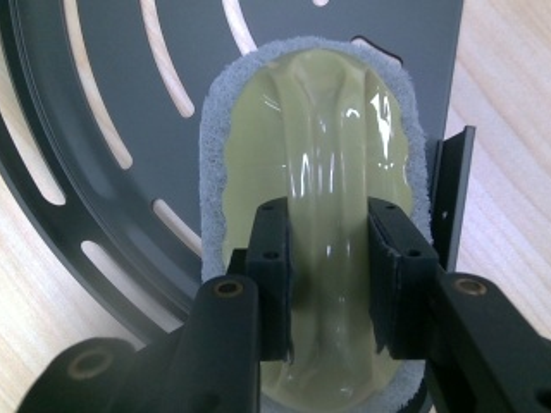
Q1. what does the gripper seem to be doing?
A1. it seems to be gripping a scrubbing sponge by its handle over a dark slotted rack, maybe to wipe it or pick the sponge up.

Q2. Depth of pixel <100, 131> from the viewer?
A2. Approx. 18.8 cm.

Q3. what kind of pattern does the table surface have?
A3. it has a pale wood grain pattern with soft streaks.

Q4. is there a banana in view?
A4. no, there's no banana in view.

